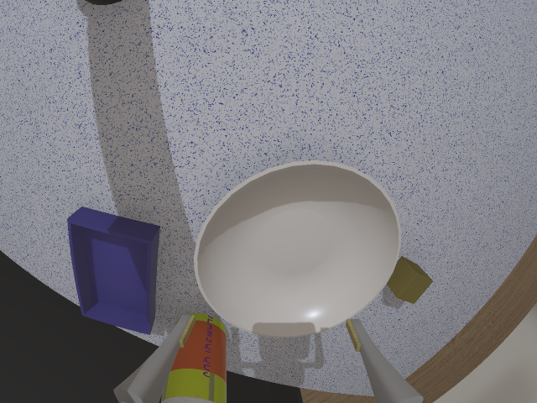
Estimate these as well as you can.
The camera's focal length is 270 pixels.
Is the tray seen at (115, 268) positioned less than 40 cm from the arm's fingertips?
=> yes
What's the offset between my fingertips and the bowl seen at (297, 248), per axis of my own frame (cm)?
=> right 3 cm / up 0 cm / forward 13 cm
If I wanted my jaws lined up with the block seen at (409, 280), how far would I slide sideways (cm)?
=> right 16 cm
